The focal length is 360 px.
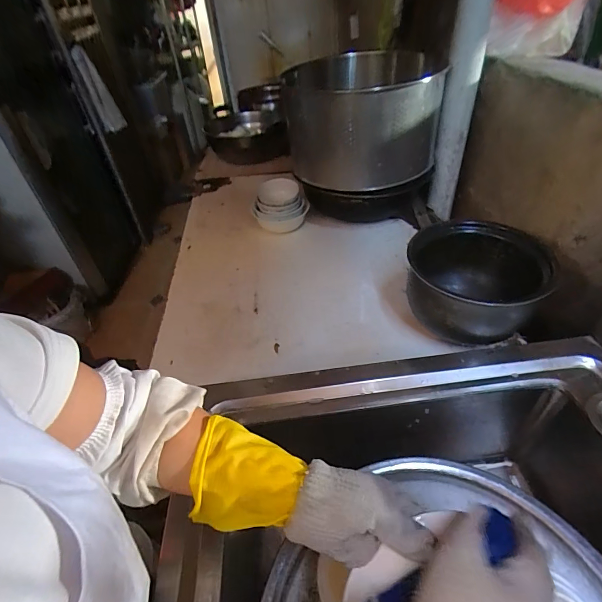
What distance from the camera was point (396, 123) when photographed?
31.60 inches

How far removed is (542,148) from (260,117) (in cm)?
116.8

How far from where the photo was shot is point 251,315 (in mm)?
789

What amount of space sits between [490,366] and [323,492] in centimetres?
38.2

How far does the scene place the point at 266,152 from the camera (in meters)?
1.368

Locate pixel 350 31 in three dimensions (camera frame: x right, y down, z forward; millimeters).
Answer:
(252, -1387, 1858)

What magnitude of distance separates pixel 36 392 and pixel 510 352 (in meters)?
0.613

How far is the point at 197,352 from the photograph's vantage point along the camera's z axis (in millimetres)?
736

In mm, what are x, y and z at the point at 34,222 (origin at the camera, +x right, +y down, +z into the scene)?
(-1235, -364, 1675)

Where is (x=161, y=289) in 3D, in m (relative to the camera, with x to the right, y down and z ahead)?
(-0.799, -0.065, 2.072)

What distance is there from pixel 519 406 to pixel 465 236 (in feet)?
1.014

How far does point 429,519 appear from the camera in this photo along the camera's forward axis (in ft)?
1.072

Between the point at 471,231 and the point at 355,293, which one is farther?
the point at 355,293

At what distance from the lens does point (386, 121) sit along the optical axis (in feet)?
2.652

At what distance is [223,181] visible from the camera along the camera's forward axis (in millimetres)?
1307

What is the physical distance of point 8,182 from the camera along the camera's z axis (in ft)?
5.156

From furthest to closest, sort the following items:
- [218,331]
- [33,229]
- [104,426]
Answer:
[33,229]
[218,331]
[104,426]

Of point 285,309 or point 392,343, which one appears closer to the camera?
point 392,343

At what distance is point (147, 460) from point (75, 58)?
2.178 m

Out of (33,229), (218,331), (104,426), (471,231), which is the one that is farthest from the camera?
(33,229)

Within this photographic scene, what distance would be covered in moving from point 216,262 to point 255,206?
18.5 cm

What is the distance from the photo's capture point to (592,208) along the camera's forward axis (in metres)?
0.633
